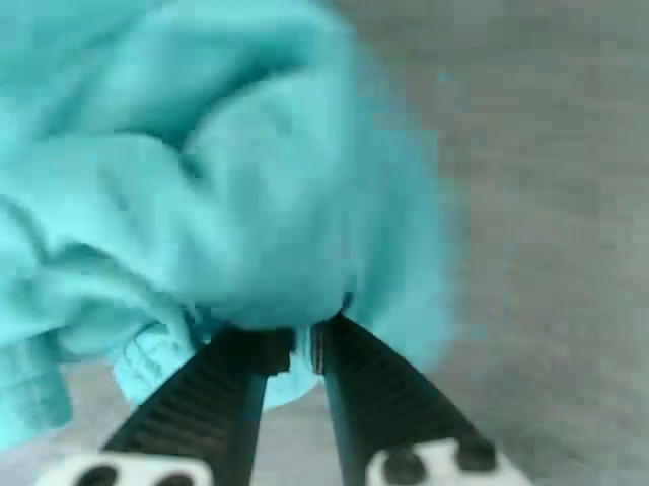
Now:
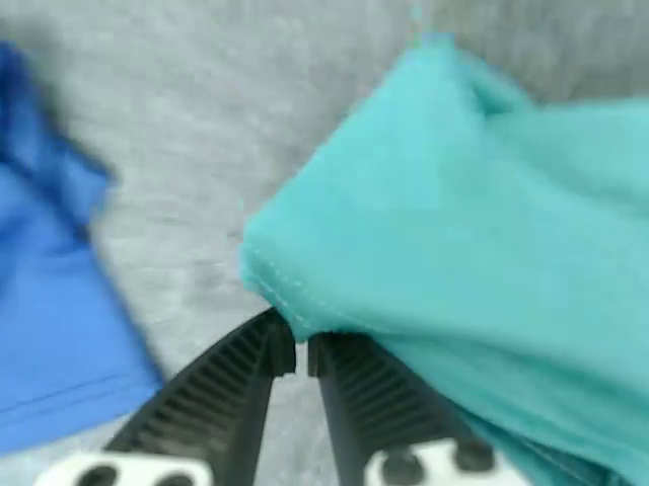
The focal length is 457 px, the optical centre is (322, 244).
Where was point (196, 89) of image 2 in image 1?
out of view
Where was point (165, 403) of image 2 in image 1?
on the gripper
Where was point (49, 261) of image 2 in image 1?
out of view
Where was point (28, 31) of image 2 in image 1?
out of view
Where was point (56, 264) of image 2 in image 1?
out of view
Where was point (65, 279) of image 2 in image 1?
out of view
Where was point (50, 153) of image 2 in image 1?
out of view
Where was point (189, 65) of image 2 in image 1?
out of view
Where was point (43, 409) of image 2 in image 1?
out of view
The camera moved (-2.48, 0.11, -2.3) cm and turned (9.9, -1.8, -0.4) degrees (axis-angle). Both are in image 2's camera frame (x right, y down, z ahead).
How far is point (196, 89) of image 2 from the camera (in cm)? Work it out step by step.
Same point in image 1: out of view, so can't triangulate
Estimated depth ≈ 15.8 cm
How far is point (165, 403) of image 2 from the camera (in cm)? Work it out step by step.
Same point in image 1: it moves with the camera, so can't triangulate
Estimated depth ≈ 9.0 cm
